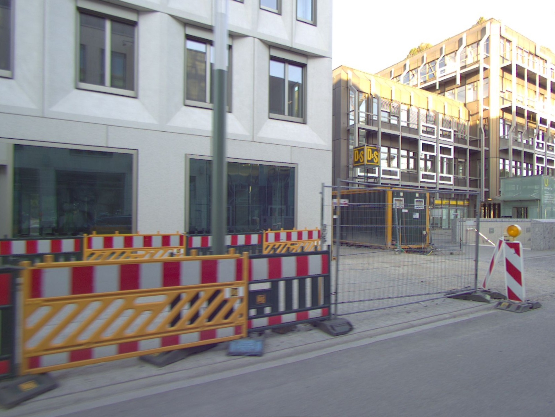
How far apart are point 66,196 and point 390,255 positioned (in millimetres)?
10009

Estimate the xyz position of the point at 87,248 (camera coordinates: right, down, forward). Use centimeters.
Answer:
(-406, 82, 754)

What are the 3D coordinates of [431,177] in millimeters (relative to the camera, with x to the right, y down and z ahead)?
(14840, -2919, 32261)

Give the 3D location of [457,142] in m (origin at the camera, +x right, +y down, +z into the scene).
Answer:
(17.72, -6.17, 32.81)

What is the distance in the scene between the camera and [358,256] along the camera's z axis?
12.2 meters

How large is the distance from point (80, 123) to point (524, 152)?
43.1 m

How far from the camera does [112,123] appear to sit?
8.59 meters

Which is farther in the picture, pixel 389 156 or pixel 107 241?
pixel 389 156

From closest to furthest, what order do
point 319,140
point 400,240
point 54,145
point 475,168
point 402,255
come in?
point 54,145, point 319,140, point 402,255, point 400,240, point 475,168

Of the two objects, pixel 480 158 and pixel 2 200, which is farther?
pixel 480 158

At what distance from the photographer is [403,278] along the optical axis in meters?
8.10

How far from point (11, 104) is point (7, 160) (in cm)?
117

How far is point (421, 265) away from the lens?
10.2 meters

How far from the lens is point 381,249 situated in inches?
555

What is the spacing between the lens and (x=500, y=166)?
113 ft

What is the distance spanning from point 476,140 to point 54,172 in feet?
124

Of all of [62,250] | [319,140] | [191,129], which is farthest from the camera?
[319,140]

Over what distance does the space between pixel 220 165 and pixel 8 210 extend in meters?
5.99

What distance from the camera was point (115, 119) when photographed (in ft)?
28.4

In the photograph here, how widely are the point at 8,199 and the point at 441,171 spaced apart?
3524 centimetres

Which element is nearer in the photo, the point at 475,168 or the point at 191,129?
the point at 191,129

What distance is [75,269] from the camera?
7.43 meters

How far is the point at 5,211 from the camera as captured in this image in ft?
25.3
